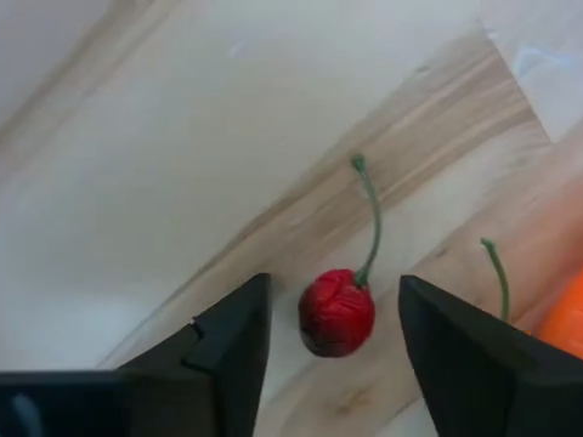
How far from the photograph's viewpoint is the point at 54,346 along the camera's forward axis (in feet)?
0.324

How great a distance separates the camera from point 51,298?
3.76 inches

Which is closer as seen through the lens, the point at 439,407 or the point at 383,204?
the point at 439,407

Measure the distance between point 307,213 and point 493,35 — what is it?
0.214 ft

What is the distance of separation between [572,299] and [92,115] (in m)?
0.135

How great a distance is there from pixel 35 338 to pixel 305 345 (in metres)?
0.067

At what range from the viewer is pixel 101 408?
0.117 ft

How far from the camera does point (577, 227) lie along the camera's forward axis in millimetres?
118

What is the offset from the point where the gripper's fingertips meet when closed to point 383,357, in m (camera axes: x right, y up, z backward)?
(0.015, -0.022, -0.009)

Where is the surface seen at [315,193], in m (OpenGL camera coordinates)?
(0.006, 0.006, -0.100)

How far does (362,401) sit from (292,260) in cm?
5.3

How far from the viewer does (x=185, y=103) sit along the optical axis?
0.294 feet

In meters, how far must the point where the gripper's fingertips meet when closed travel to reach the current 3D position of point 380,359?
0.028

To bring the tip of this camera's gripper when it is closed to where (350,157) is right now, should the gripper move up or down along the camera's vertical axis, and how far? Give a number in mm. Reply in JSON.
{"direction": "up", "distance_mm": 36}

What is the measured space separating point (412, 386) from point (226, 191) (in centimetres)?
8.5

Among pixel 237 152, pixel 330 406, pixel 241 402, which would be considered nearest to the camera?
pixel 241 402

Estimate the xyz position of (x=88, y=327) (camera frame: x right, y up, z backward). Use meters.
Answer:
(-0.051, -0.027, -0.099)

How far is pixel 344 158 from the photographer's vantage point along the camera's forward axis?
0.326 feet

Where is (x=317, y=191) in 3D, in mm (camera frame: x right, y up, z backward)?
(7, 7, -100)

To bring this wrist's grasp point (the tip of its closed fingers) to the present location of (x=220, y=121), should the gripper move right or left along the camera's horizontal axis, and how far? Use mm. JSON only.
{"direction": "left", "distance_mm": 29}

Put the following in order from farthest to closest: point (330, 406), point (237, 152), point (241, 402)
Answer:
point (330, 406)
point (237, 152)
point (241, 402)

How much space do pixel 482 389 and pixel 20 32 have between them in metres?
0.111

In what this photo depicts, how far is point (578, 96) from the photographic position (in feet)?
0.351

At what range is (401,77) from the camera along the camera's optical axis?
0.097 m

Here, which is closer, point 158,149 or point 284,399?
point 158,149

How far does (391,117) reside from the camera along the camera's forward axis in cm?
9.9
